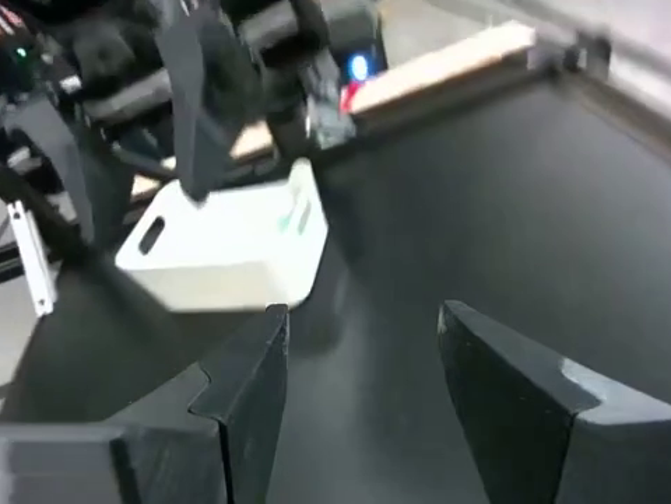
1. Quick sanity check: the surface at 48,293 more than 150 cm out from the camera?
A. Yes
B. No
B
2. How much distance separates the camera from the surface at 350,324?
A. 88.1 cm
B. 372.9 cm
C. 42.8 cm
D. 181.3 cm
C
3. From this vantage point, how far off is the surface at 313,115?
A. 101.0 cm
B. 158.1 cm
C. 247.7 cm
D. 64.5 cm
D
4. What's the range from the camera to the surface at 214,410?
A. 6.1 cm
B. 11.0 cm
A
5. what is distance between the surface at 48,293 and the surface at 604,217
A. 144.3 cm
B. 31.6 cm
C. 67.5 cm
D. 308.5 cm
C
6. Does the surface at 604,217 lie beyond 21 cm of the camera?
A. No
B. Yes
B
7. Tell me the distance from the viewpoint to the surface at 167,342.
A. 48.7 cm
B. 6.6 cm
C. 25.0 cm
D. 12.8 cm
A
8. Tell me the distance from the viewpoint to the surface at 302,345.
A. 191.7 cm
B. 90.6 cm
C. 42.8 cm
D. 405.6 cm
C
